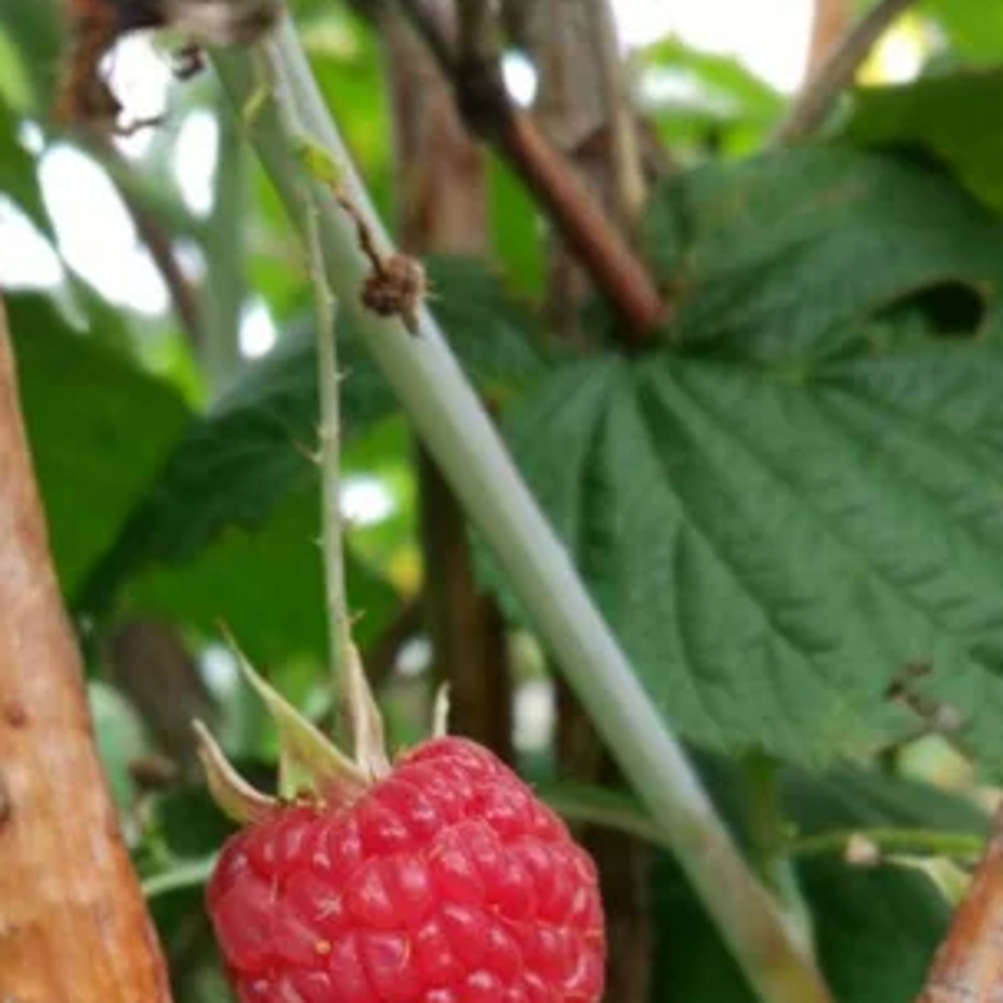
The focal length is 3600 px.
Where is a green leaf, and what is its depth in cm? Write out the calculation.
Location: (285, 427)
Opposite edges: (84, 592), (506, 295)
Apparent size = √((506 − 84)² + (592 − 295)²) = 516 px
True size ≈ 3.5 cm
Distance from the camera = focal length × true size / apparent size = 3600 × 3.5 / 516 = 24.4 cm
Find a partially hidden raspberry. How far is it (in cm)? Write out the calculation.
Location: (414, 941)
Opposite edges: (212, 918), (602, 958)
Apparent size = √((602 − 212)² + (958 − 918)²) = 392 px
True size ≈ 2.0 cm
Distance from the camera = focal length × true size / apparent size = 3600 × 2.0 / 392 = 18.4 cm
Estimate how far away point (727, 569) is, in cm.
22.0
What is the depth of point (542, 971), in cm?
18.3
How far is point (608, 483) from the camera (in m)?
0.227
